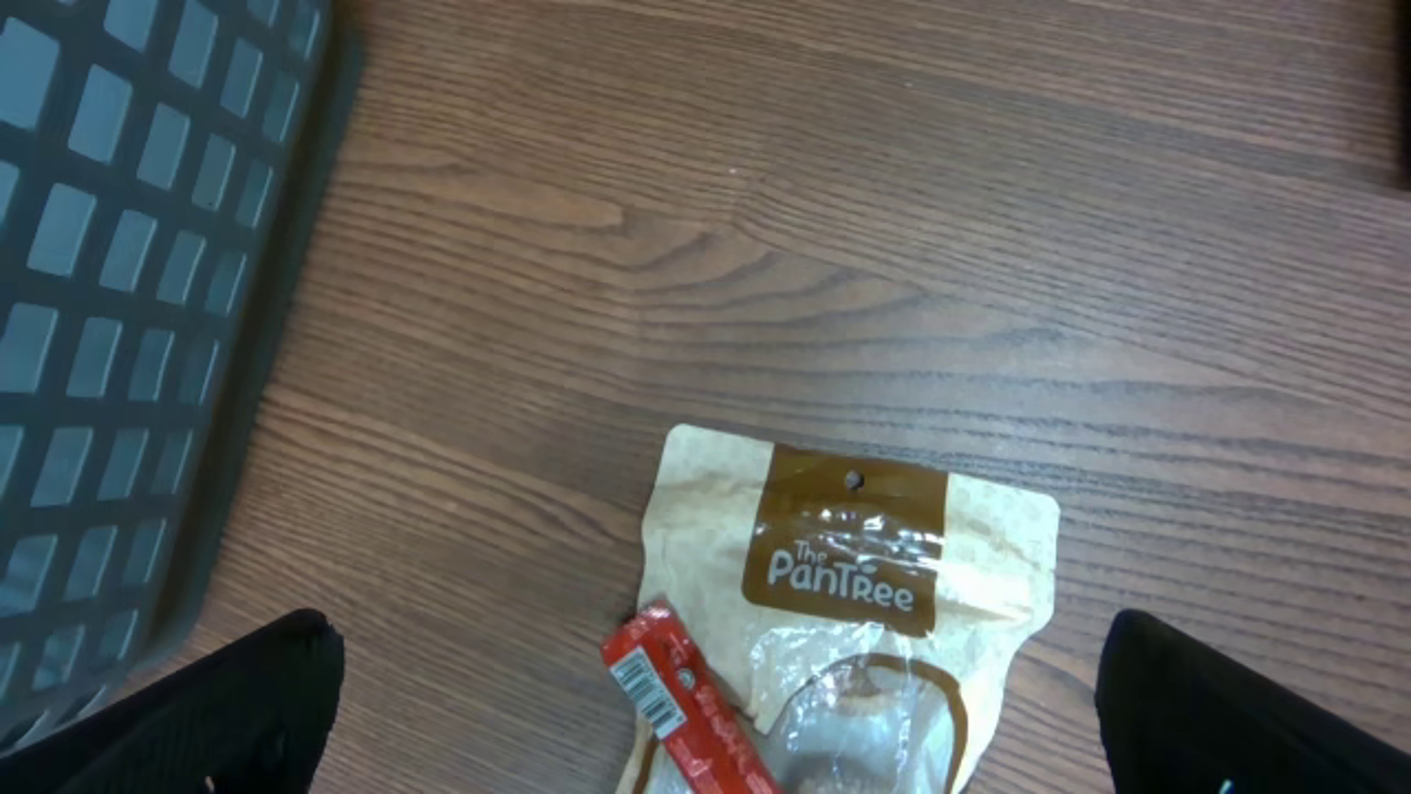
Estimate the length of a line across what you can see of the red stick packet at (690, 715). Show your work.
Actual size: about 2.9 cm
Edges: (657, 738), (721, 695)
Size in pixels = sqrt((721 - 657)^2 + (738 - 695)^2) = 77 px
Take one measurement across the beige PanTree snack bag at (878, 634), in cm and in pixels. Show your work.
Actual size: about 14.6 cm
Edges: (640, 592), (1009, 657)
Size in pixels = sqrt((1009 - 640)^2 + (657 - 592)^2) = 375 px
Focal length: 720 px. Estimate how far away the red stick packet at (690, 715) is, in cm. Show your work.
Depth = focal length * actual size / size in pixels = 720 * 2.9 / 77 = 27.1 cm
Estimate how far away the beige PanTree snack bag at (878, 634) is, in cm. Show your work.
Depth = focal length * actual size / size in pixels = 720 * 14.6 / 375 = 28.0 cm
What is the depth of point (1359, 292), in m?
0.268
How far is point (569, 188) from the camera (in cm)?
31.9
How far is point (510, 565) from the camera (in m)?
0.306
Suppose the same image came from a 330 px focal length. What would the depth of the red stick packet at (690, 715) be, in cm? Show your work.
Depth = focal length * actual size / size in pixels = 330 * 2.9 / 77 = 12.4 cm
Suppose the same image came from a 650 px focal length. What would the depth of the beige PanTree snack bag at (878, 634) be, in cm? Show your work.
Depth = focal length * actual size / size in pixels = 650 * 14.6 / 375 = 25.3 cm
